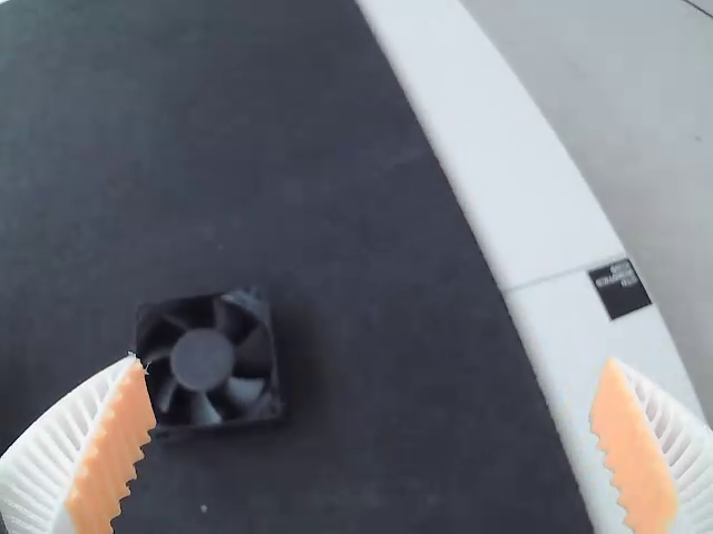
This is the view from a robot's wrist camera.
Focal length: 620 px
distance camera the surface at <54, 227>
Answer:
46.1 centimeters
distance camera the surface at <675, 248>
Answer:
50.5 centimeters
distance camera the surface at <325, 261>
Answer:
45.3 centimeters
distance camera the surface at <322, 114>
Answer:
53.1 centimeters
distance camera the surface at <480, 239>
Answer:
47.5 centimeters
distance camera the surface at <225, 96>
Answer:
54.1 centimeters
